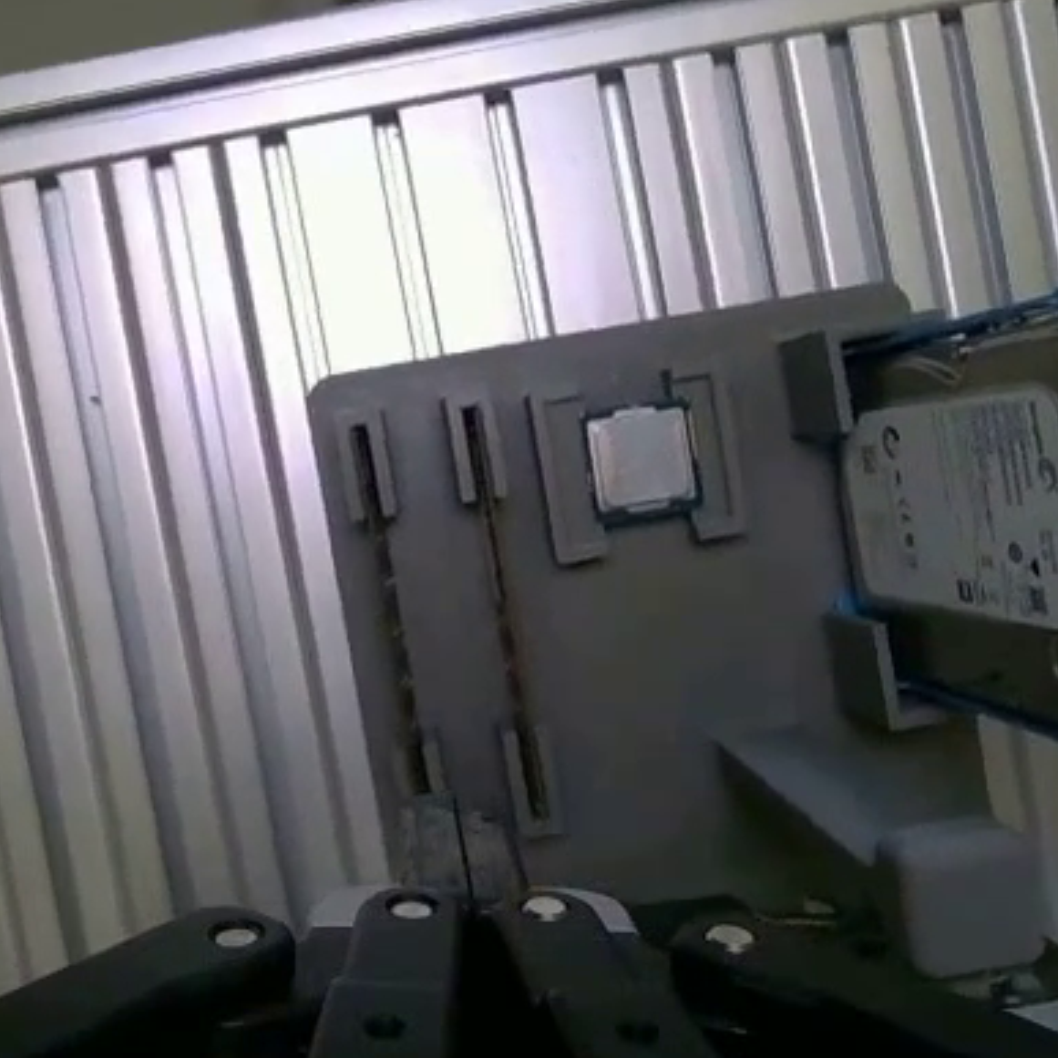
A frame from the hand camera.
### Can you tell whether the small silver chip is broader than 2 cm? Write 1 for yes and 0 for no.
1

### How far away from the viewer does the small silver chip sit?
35.1 cm

